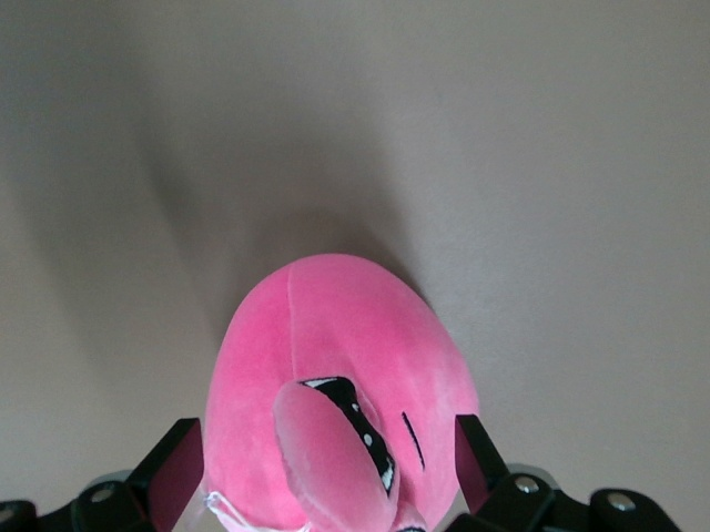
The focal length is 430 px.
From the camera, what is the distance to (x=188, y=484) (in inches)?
5.33

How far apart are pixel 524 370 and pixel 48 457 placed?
1.250ft

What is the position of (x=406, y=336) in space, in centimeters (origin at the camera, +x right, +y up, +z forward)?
(2.4, -3.3, 20.9)

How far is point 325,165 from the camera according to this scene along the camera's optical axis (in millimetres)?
301

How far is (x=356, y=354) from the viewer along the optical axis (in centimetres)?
19.6

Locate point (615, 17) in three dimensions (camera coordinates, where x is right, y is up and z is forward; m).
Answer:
(0.167, 0.163, 0.276)

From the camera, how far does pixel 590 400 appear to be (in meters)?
0.31

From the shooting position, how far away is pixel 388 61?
0.948 feet

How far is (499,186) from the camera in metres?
0.29

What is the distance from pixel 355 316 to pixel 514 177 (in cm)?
16.3

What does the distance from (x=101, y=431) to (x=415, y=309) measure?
281mm

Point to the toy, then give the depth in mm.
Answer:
[333, 333], 201 mm

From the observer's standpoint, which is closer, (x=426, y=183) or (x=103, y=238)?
(x=426, y=183)

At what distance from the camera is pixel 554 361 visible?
0.31 m

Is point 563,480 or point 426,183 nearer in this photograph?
point 426,183

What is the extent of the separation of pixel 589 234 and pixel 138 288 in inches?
12.95

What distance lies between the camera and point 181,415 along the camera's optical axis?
332 mm
